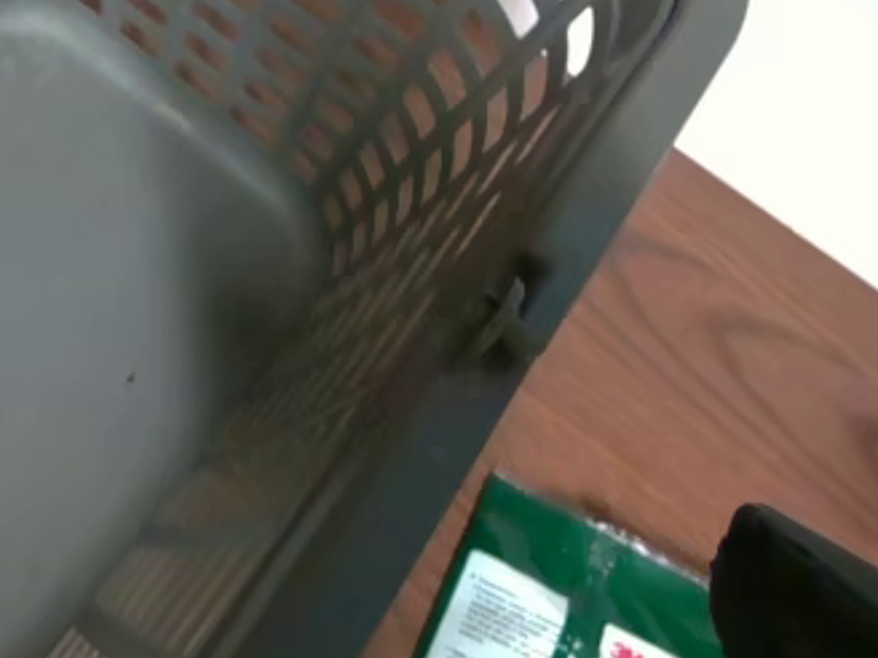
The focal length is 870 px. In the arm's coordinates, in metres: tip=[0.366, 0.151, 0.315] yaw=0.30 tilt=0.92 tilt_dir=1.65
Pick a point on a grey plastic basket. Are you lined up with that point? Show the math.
Grey plastic basket: pixel (271, 20)
Going straight down, the gripper lands at: (110, 614)
Error right in the picture ~ 0.037 m
Error up in the picture ~ 0.236 m
Picture right, in the arm's axes = (cos(yaw), sin(yaw)) = (cos(0.30), sin(0.30)) = (0.955, 0.296)
Picture up, in the arm's axes = (-sin(yaw), cos(yaw)) = (-0.296, 0.955)
Move = error right * picture right + error up * picture up = 0.037 * (0.955, 0.296) + 0.236 * (-0.296, 0.955) = (-0.035, 0.236) m
Goal = tip + move = (0.366, 0.151) + (-0.035, 0.236) = (0.331, 0.387) m
Distance to move = sqrt((-0.035)**2 + 0.236**2) = 0.239 m
Lined up (within 0.02 m)? 0.239 >= 0.02, so no
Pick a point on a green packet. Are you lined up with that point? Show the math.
Green packet: pixel (568, 640)
Going straight down, the gripper lands at: (110, 614)
Error right in the picture ~ 0.209 m
Error up in the picture ~ -0.009 m
Picture right, in the arm's axes = (cos(yaw), sin(yaw)) = (cos(0.30), sin(0.30)) = (0.955, 0.296)
Picture up, in the arm's axes = (-sin(yaw), cos(yaw)) = (-0.296, 0.955)
Move = error right * picture right + error up * picture up = 0.209 * (0.955, 0.296) + (-0.009) * (-0.296, 0.955) = (0.202, 0.053) m
Goal = tip + move = (0.366, 0.151) + (0.202, 0.053) = (0.568, 0.204) m
Distance to move = sqrt(0.202**2 + 0.053**2) = 0.209 m
Lined up (within 0.02 m)? 0.209 >= 0.02, so no
